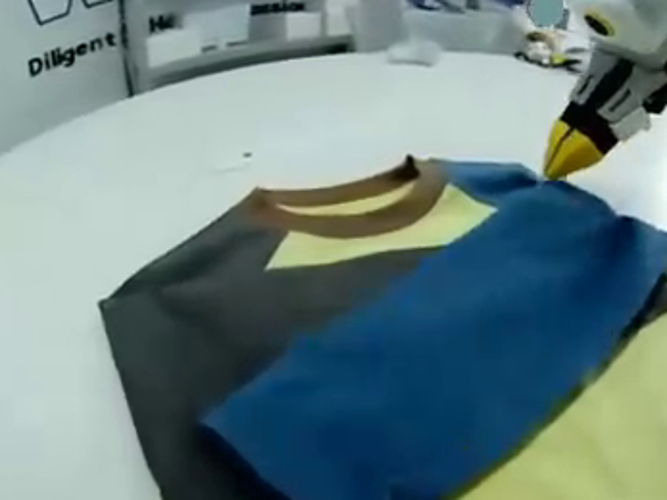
Euclidean point (141, 25)–point (429, 404) (centimeters) = 257.0
Euclidean point (402, 116)–point (460, 8) (centimeters) = 363.5
Euclidean point (356, 106)–point (433, 74) (centimeters) = 35.9
distance from camera to point (141, 25) (centimeters) = 193.7
greater camera distance (point (429, 404), point (460, 8)) = point (460, 8)
measured depth of point (356, 106) (centimeters) = 51.3
point (433, 74) distance to camera (centimeters) = 77.5
